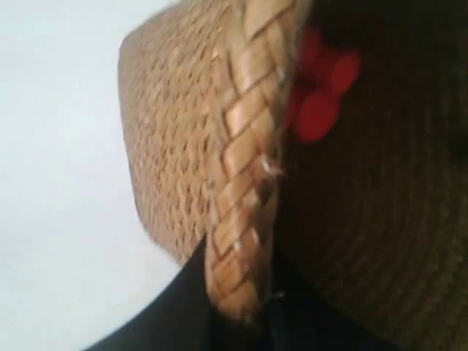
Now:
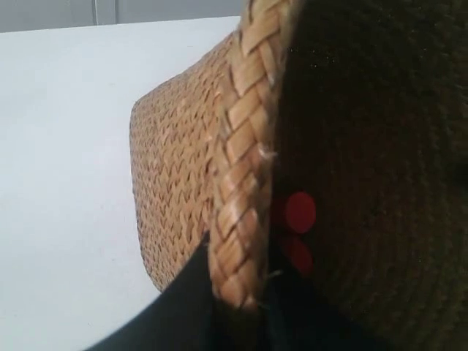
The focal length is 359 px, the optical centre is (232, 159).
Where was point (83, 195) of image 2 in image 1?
[66, 181]
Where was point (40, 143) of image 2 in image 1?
[22, 123]
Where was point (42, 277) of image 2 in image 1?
[20, 266]
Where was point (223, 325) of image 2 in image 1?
on the gripper
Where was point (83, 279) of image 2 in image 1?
[63, 270]
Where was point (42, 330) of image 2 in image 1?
[18, 322]
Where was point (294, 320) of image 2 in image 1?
on the gripper
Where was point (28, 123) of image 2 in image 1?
[10, 100]
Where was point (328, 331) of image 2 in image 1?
on the gripper
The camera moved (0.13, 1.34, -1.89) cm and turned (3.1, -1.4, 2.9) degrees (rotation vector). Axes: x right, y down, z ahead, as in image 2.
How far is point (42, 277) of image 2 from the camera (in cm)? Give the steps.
Match in image 1: (20, 266)
Lens distortion: small
With the camera's turn undone = (20, 266) rotated by (-3.1, 1.4, -2.9) degrees = (34, 296)
Shift in y = 296 − 277 = 19 px
Pixels from centre = 296 − 159 = 137 px
Depth = (focal length × move down − pixels from centre × move ahead) ÷ shift = (359 × 1.34 − 137 × (-1.89)) ÷ 19 = (481.06 − (-258.93)) ÷ 19 = 739.99 ÷ 19 = 38.9 cm
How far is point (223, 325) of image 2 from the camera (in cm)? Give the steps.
Match in image 1: it moves with the camera, so can't triangulate
Estimated depth ≈ 7.4 cm
